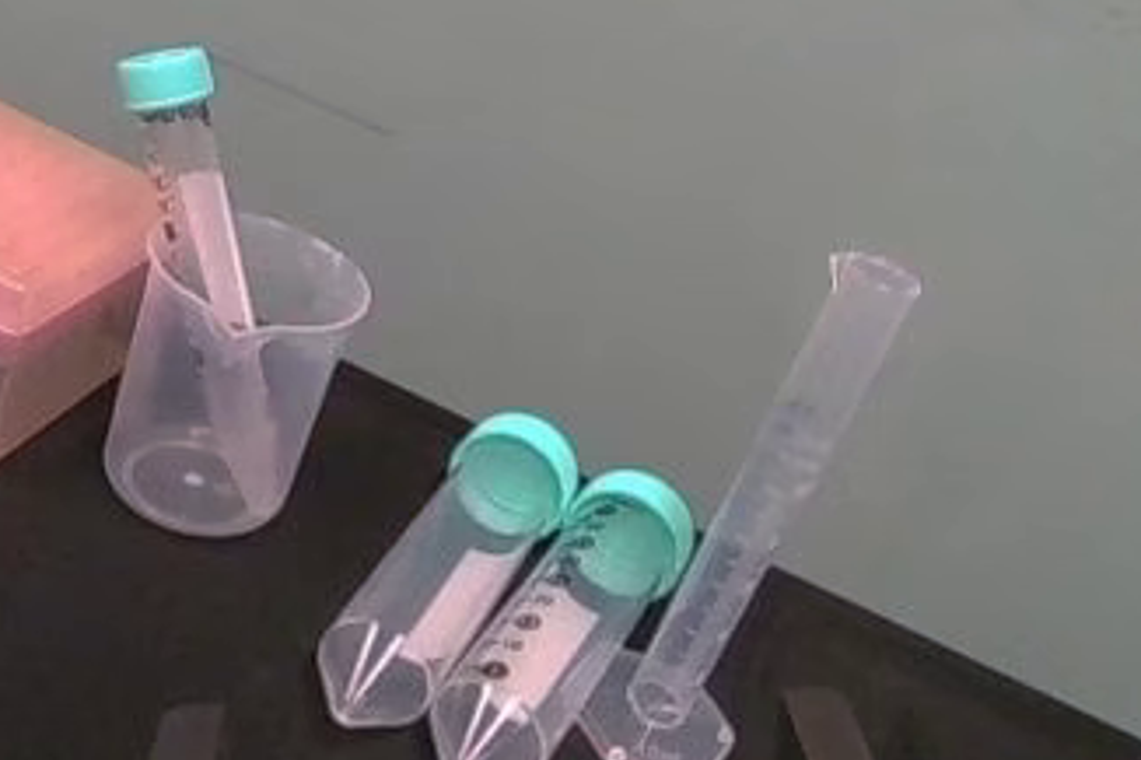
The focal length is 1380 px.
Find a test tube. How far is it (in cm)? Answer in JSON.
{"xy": [435, 586], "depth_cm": 32.9}
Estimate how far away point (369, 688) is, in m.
0.31
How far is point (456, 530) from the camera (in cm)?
33.6
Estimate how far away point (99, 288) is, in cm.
35.1
